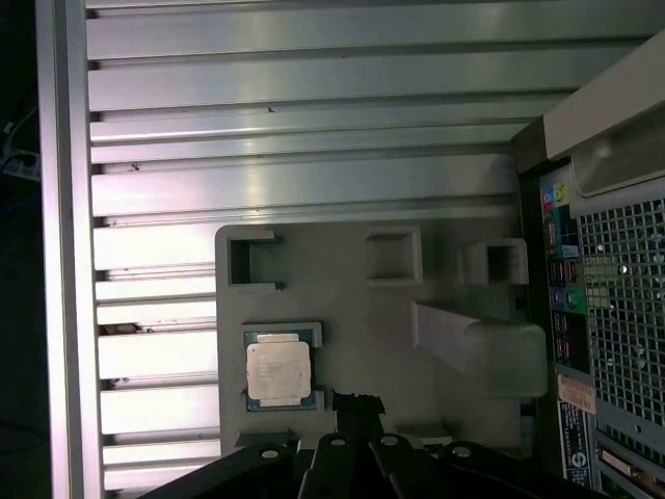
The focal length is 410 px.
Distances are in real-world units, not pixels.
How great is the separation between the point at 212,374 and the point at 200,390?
0.047 feet

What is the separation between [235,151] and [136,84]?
0.297 ft

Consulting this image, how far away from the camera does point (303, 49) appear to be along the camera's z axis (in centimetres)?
31.2

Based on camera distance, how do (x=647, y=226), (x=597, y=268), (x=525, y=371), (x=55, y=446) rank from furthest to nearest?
(x=55, y=446)
(x=597, y=268)
(x=647, y=226)
(x=525, y=371)

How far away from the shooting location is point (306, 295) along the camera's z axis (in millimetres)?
297

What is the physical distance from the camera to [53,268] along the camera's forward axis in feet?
0.98

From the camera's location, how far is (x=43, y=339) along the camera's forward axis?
108.9 centimetres

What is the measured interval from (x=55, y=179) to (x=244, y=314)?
173 mm

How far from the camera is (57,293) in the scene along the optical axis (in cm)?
29.7

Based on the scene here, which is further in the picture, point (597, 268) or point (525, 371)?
point (597, 268)

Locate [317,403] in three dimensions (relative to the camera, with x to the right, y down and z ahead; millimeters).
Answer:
(-9, 102, 283)

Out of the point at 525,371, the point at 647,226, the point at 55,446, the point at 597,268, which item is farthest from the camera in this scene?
the point at 55,446

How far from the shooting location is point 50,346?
295mm

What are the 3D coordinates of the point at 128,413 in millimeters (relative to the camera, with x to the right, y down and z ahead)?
(-148, 115, 298)

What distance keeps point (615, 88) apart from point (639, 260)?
0.09 meters

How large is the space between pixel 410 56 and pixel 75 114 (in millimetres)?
257

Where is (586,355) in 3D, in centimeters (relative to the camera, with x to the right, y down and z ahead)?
(15.9, 6.2, 25.4)

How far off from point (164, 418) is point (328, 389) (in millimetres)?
122

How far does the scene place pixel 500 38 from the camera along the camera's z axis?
12.39 inches

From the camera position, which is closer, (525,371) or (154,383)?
(525,371)

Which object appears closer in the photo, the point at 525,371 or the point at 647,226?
the point at 525,371

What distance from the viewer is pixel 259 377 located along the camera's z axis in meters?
0.28

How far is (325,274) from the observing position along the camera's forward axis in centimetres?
29.8
